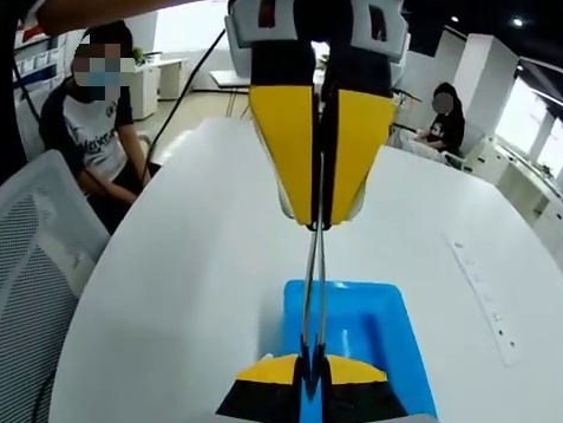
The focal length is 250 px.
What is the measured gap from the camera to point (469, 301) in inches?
11.44

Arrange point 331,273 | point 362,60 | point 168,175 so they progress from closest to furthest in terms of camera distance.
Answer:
point 362,60 < point 331,273 < point 168,175

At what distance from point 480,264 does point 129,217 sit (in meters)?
0.634

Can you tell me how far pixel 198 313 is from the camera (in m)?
0.239

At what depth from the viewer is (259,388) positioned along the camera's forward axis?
2.76 inches

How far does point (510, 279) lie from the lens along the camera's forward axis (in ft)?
1.126

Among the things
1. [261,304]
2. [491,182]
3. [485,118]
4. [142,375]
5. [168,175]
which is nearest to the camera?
[142,375]

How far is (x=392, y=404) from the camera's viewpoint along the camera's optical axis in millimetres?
54

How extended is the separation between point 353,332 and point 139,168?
857 millimetres

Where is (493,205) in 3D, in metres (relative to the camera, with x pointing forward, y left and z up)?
(0.630, -0.720, 0.050)

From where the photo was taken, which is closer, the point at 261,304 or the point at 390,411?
the point at 390,411

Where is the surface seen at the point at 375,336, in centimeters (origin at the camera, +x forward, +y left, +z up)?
(23.6, -10.2, -13.7)

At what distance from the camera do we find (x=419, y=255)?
361mm

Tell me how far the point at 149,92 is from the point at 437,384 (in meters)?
3.713

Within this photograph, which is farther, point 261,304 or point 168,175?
point 168,175

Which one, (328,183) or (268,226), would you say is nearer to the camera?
(328,183)

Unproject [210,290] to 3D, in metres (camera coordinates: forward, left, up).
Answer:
(0.265, 0.082, -0.086)

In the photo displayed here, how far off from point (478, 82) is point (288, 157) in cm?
443.5

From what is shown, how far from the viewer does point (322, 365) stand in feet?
0.313

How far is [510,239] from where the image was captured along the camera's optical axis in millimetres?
476

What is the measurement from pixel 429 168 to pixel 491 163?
2.704 m

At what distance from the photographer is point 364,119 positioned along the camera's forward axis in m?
0.077

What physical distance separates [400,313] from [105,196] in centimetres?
86.8
